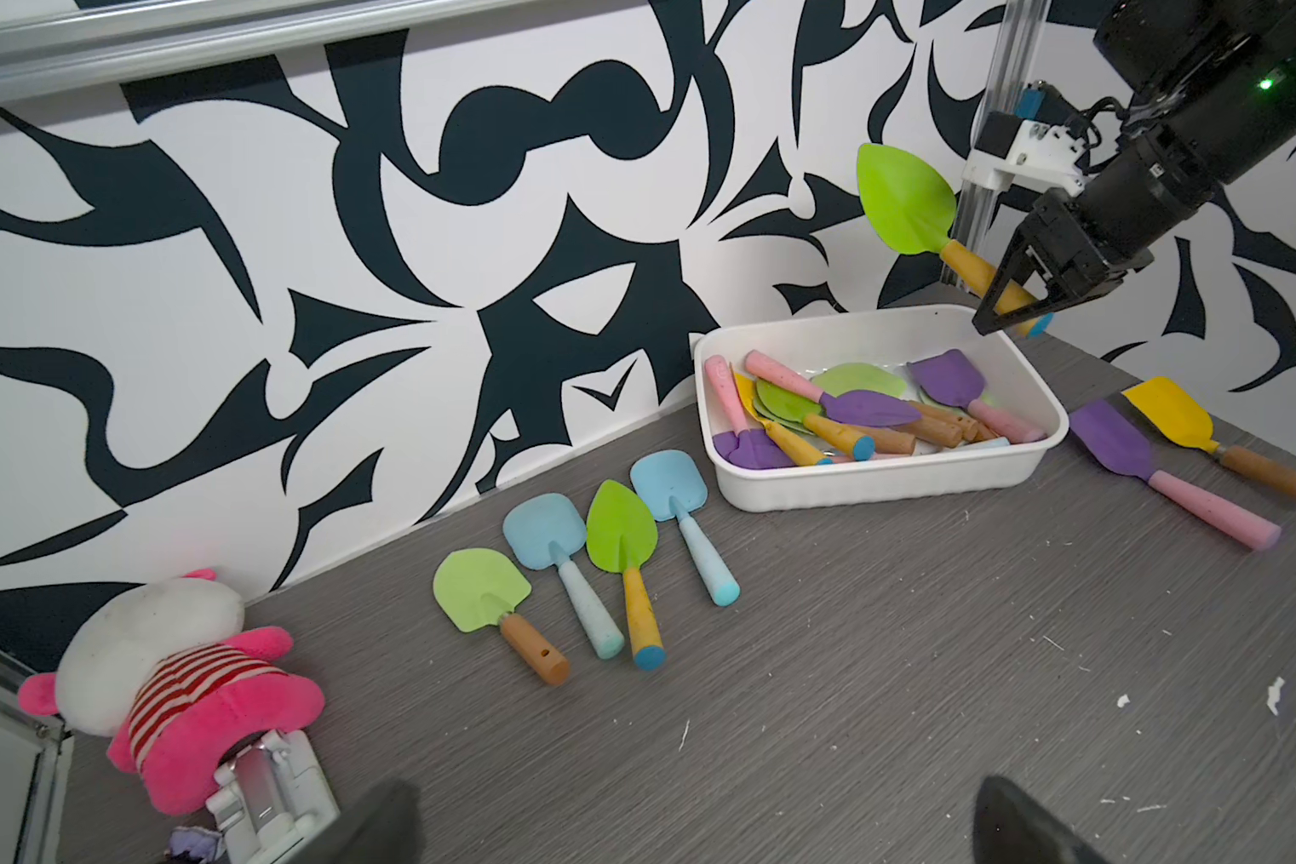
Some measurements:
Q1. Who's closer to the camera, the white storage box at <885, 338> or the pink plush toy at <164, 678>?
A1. The pink plush toy.

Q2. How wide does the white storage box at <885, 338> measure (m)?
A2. 0.356 m.

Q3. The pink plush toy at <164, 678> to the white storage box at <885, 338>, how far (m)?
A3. 0.764 m.

